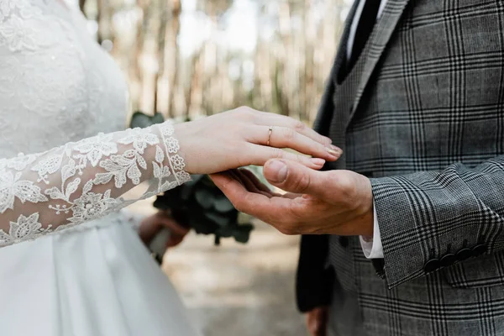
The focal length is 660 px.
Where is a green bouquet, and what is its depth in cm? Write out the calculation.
Pixel: (199, 201)
Endpoints: (132, 117), (238, 241)
Size in the image = sqrt((238 - 132)**2 + (241 - 117)**2) = 163 px
Physical size ~ 21.0 cm
Depth = focal length * physical size / size in the image = 660 * 21.0 / 163 = 85.0 cm
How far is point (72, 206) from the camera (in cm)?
63.8
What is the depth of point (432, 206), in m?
0.616
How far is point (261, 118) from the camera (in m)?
0.645
